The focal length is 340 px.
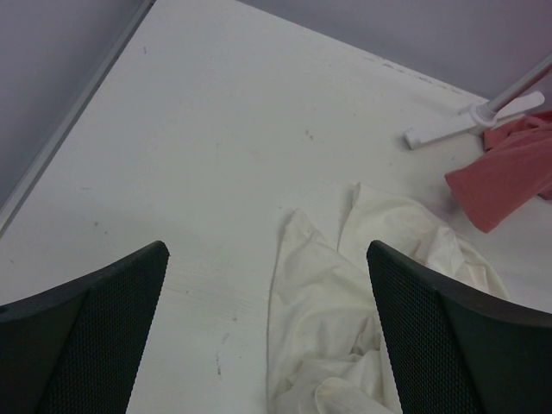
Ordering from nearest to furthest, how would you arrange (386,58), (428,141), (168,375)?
(168,375)
(428,141)
(386,58)

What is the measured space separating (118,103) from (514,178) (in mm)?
506

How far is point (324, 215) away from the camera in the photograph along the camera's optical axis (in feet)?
1.52

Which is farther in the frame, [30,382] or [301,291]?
[301,291]

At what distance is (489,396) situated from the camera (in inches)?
2.68

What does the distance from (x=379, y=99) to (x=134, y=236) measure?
1.491 feet

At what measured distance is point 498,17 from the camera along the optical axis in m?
0.56

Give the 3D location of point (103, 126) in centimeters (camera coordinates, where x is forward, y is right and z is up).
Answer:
(43.8, -23.4, 10.9)

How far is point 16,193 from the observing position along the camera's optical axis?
0.39 metres

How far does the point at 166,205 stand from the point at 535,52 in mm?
684

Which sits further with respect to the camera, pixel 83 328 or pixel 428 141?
pixel 428 141

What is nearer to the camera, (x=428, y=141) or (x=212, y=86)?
(x=212, y=86)

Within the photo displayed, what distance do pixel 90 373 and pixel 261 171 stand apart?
1.294 ft

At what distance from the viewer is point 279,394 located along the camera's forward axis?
0.36 metres

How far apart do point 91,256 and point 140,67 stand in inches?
11.31

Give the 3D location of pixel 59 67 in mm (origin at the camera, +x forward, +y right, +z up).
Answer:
(436, -291, 186)

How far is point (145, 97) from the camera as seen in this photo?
0.47 metres

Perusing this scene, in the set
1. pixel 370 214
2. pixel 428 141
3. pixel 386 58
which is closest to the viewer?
pixel 370 214

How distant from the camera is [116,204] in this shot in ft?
1.31

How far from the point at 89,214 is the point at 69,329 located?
1.165ft

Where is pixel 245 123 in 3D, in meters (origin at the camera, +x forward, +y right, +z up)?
(0.495, -0.053, 0.126)

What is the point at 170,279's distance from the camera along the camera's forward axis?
380mm

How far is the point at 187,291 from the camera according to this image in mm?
379
